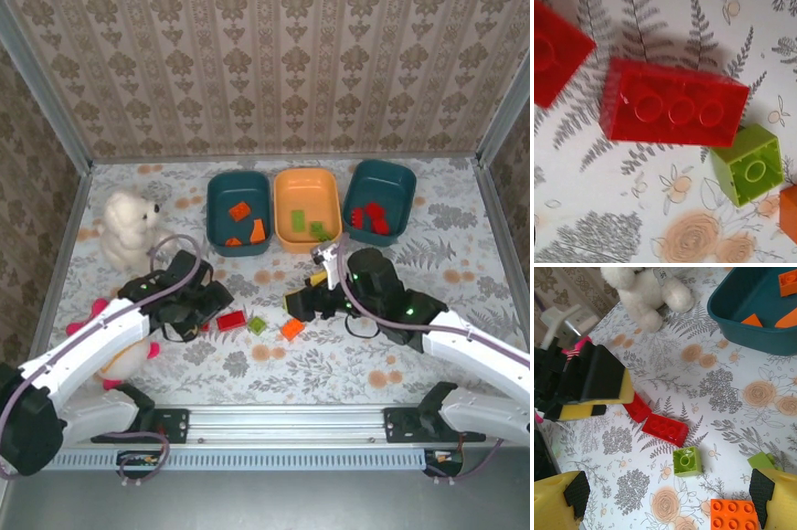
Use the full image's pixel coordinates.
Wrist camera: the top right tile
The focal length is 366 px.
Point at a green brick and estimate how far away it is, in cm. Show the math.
Position in the image: (751, 162)
Edges: (719, 182), (779, 145)
Apparent size = sqrt((779 - 719)^2 + (182 - 145)^2) = 70 px
Real size ≈ 3.8 cm
Depth = focal length * real size / apparent size = 366 * 3.8 / 70 = 19.9 cm
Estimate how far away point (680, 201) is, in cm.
20.8
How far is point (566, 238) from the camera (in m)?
0.186
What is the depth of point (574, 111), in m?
0.166
